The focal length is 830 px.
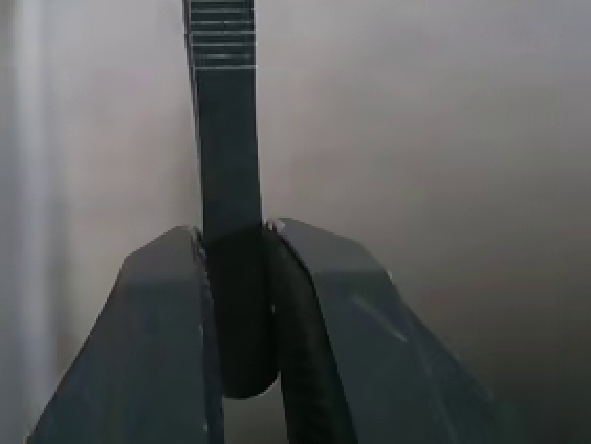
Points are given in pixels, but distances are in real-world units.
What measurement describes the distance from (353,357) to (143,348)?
0.02 meters

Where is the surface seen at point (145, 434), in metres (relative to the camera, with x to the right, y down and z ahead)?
(-0.011, 0.016, 0.063)

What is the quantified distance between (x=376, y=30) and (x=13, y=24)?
0.08 m

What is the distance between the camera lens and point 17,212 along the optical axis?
14.7cm

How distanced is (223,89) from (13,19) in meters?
0.10

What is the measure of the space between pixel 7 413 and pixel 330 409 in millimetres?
74

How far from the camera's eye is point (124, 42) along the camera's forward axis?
17.4 centimetres

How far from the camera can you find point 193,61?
0.315 ft

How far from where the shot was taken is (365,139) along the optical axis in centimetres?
16.5

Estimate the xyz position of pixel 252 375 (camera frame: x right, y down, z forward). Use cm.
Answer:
(-0.5, 1.7, 9.5)

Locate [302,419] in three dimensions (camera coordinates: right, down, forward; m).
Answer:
(0.000, 0.018, 0.080)

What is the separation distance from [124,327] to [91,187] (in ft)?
0.28

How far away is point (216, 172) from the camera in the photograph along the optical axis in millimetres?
96

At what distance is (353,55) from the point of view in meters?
0.18

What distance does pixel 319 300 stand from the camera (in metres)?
0.08

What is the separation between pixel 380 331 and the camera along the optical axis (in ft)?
0.24

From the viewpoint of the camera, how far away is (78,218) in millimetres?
149

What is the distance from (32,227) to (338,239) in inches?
3.06
